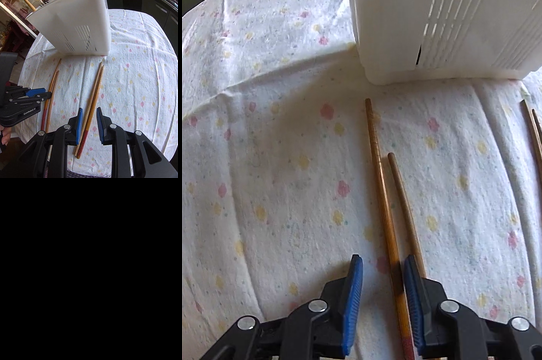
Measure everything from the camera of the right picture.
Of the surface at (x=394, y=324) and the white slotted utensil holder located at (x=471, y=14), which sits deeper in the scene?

the surface at (x=394, y=324)

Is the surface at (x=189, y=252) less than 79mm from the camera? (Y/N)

N

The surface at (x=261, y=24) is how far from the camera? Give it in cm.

approx. 17.3cm

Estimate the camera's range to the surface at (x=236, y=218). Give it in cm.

approx. 13.6cm

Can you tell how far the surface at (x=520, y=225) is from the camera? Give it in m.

approx. 0.125m

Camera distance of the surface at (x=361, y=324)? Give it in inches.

approx. 4.7in

